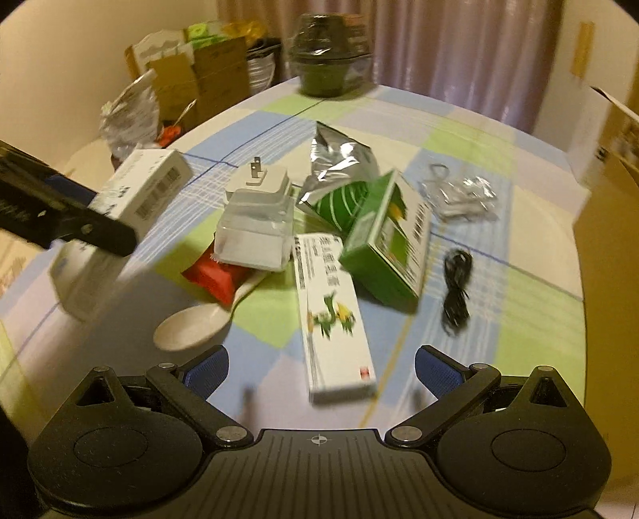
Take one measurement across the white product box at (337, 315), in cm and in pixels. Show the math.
True size ≈ 3.7 cm
Opposite edges: (300, 319), (359, 313)
Size in pixels = sqrt((359 - 300)^2 + (319 - 313)^2) = 59 px
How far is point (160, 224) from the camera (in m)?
0.287
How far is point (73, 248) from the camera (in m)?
0.143
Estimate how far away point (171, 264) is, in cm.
25.0
